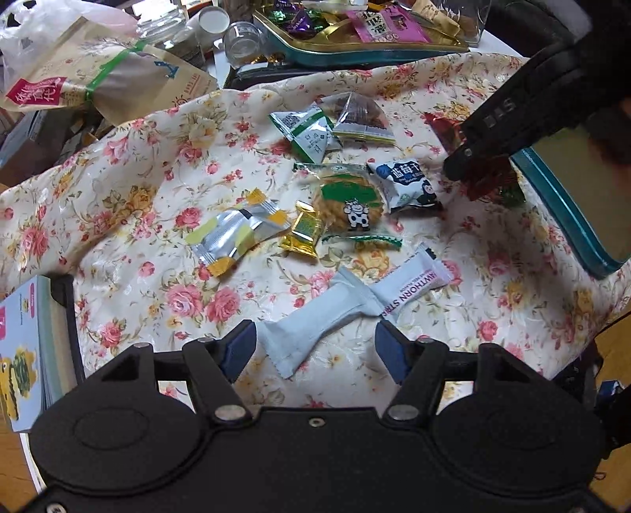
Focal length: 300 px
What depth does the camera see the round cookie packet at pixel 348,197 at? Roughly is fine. about 20 cm
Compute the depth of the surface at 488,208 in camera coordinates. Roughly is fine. about 23 cm
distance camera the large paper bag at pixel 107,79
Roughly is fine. about 18 cm
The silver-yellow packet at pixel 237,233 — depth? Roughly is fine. about 21 cm
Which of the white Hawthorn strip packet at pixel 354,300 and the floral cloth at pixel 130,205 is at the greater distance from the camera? the floral cloth
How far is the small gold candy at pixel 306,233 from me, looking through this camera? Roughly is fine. about 21 cm
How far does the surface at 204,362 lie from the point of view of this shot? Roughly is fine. about 8 cm
